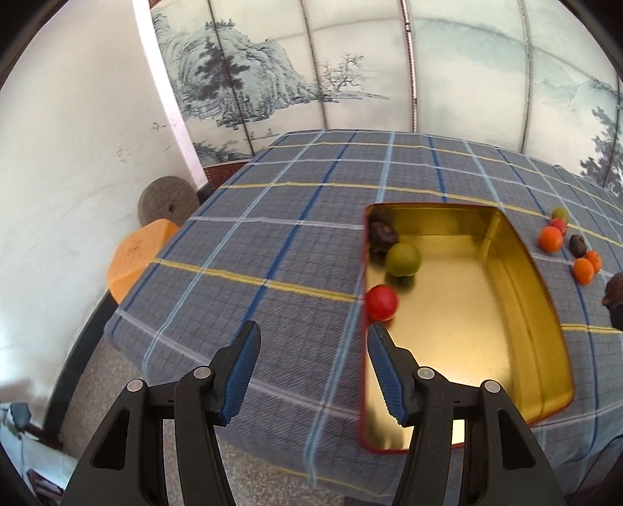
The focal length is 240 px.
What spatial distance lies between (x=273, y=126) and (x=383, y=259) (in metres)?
1.242

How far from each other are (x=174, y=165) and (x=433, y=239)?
5.766 ft

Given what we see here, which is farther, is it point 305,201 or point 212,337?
point 305,201

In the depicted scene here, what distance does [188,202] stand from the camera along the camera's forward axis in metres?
1.480

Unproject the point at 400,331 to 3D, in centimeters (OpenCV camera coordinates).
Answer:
(8.0, 6.2, 20.2)

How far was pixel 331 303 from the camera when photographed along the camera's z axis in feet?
0.775

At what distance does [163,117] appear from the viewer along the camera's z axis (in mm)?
1203

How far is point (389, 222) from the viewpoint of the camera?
0.885 ft

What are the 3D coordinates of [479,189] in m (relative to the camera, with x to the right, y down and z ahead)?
(0.293, -0.130, 0.332)

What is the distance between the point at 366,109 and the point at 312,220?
862 mm

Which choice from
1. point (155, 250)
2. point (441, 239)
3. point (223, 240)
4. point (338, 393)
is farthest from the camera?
point (155, 250)

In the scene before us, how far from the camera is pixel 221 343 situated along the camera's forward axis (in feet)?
0.732

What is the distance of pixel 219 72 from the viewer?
37.89 inches

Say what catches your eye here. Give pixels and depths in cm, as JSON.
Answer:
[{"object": "cloth", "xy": [271, 252], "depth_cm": 30.4}, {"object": "green fruit", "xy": [403, 260], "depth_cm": 22.0}, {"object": "red fruit", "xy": [381, 302], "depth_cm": 19.4}, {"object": "painted screen", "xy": [351, 70], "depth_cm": 78.1}]

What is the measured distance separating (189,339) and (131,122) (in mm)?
1589

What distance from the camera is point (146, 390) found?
6.0 cm

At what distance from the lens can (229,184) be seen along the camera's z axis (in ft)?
1.583

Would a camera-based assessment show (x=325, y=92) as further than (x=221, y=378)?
Yes
